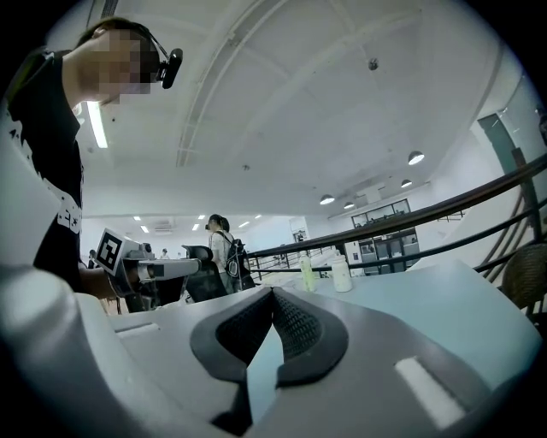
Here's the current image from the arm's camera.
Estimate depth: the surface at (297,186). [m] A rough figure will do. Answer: about 5.41 metres
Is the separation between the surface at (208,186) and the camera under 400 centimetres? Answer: yes
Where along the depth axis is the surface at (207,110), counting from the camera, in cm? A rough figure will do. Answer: about 183 centimetres
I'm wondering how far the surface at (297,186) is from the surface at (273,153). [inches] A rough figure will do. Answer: about 88 inches
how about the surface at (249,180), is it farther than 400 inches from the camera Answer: no
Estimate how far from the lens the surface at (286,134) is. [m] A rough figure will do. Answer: about 2.91 metres
